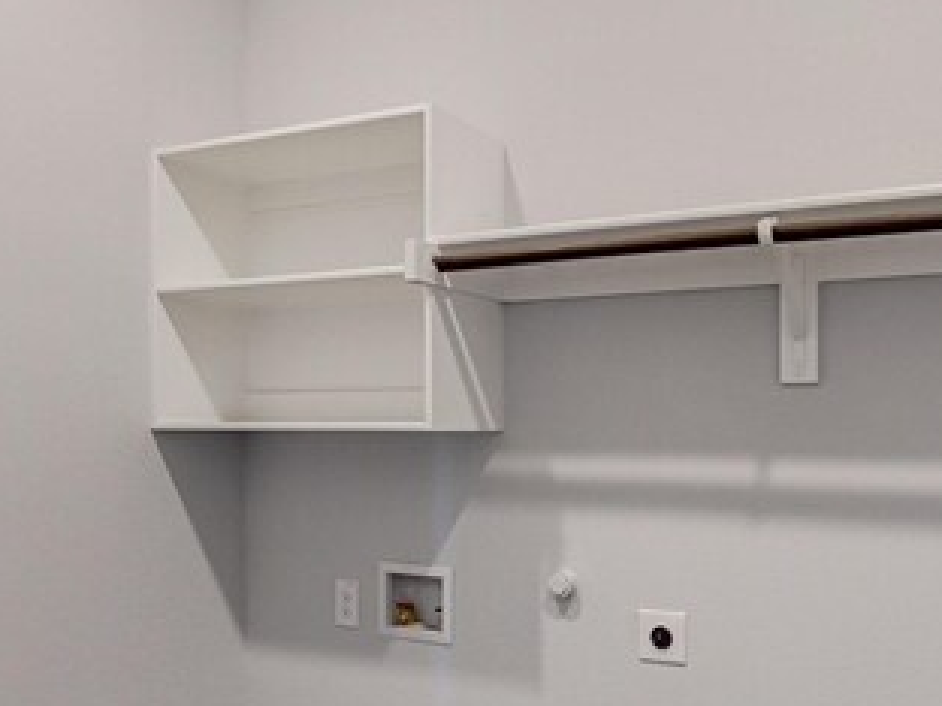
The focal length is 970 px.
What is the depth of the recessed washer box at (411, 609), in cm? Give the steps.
Opposite edges: (416, 565), (416, 640)
True span ~ 18.0 cm
Span in the image = 640 - 565 = 75 px
Depth = focal length * true span / span in the image = 970 * 18.0 / 75 = 232.8 cm
